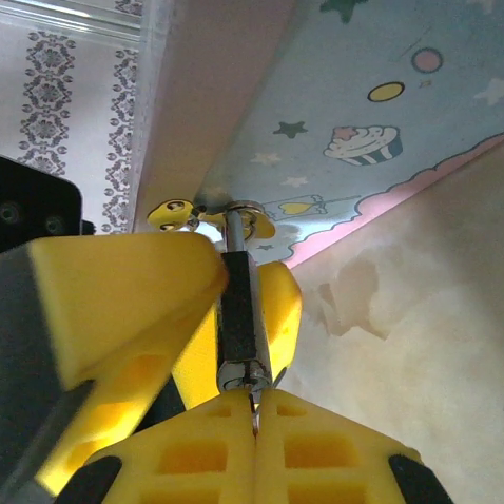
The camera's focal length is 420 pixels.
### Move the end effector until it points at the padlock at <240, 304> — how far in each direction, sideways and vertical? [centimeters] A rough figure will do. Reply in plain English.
Translate 0 centimeters to the left and 2 centimeters up.

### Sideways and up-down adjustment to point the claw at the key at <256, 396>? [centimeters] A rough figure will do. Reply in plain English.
That's 0 centimeters to the right and 1 centimeter up.

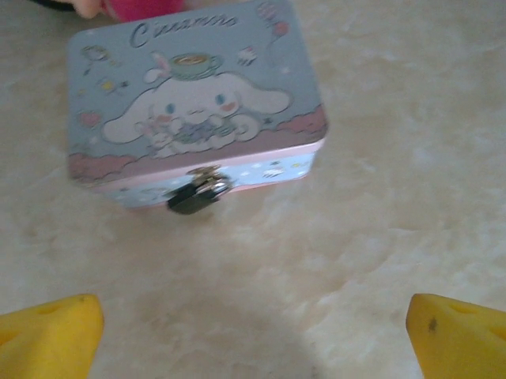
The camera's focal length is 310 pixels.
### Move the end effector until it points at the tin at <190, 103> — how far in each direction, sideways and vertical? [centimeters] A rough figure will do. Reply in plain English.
Translate 4 centimeters to the left and 4 centimeters up.

